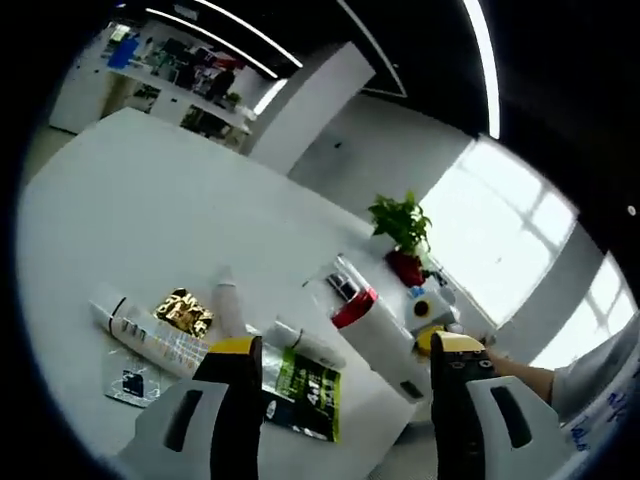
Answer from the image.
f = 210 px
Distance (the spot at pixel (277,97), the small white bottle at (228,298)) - 2.89 metres
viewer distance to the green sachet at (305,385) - 0.22 metres
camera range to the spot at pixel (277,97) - 2.18 metres
